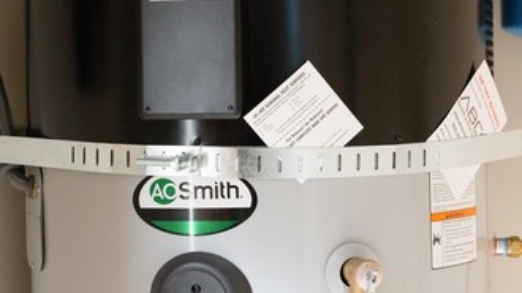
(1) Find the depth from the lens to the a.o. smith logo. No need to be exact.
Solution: Approximately 1.9 m.
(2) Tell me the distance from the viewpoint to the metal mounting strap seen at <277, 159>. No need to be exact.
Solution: Estimated at 1.8 m.
